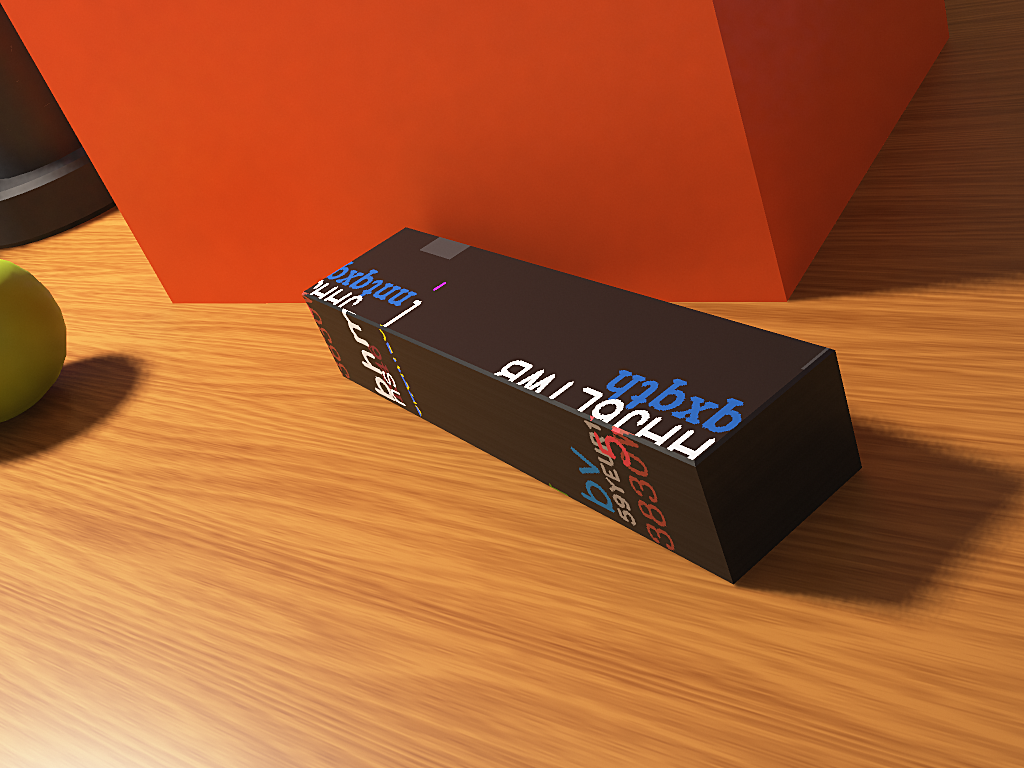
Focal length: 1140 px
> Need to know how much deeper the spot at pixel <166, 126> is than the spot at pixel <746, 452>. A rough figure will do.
201mm.
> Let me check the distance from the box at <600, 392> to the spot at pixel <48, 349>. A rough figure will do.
282mm.
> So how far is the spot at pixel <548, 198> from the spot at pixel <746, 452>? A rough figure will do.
150mm.
